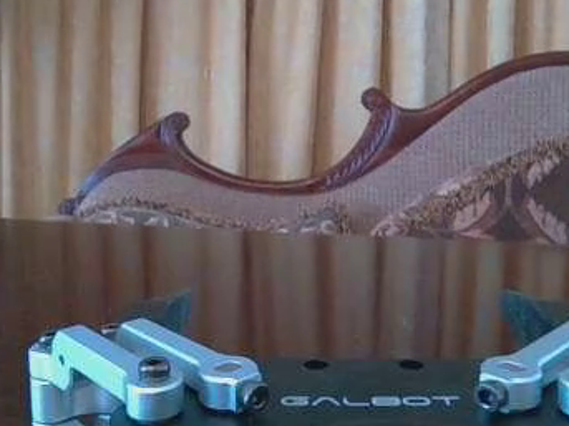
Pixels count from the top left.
Pixel (111, 37) appears at a camera distance of 8 ft.
The camera's distance to pixel (279, 105) comes out to 8 ft.
The distance from pixel (395, 4) to pixel (120, 91) is 3 ft.
Pixel (120, 91) sits 8 ft from the camera.
The estimated distance from pixel (27, 145) to pixel (279, 105) is 3 ft.
